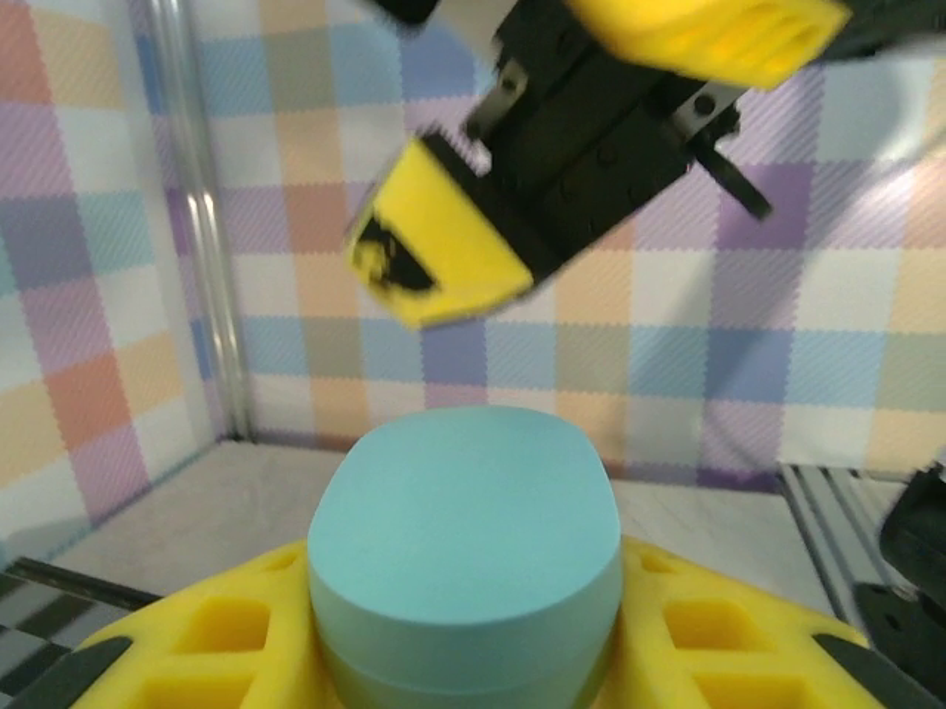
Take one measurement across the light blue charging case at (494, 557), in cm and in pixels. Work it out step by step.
True span ≈ 3.5 cm
Edge pixels: (309, 557), (620, 557)
Apparent span = 620 - 309 = 311 px
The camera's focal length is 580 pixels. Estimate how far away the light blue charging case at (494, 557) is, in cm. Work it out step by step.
Distance from the camera = focal length * true span / apparent span = 580 * 3.5 / 311 = 6.5 cm
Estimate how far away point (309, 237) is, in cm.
76.5
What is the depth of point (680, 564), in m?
0.08
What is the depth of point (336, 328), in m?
0.80
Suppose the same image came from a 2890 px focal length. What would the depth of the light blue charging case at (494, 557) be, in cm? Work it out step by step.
Distance from the camera = focal length * true span / apparent span = 2890 * 3.5 / 311 = 32.5 cm
